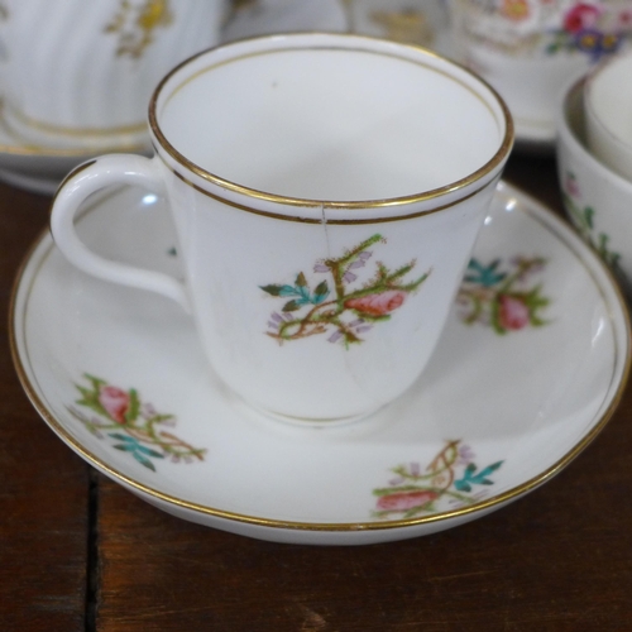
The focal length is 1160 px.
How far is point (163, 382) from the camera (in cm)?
28.7
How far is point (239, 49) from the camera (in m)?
0.282
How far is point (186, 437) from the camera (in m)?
0.272
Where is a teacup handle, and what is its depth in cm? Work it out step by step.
Pixel: (79, 195)
Opposite edges: (84, 163), (188, 312)
Apparent span = sqrt((188 - 84)^2 + (312 - 163)^2) = 182 px
Actual span ≈ 4.0 cm
Depth = focal length * actual span / apparent span = 1160 * 4.0 / 182 = 25.5 cm
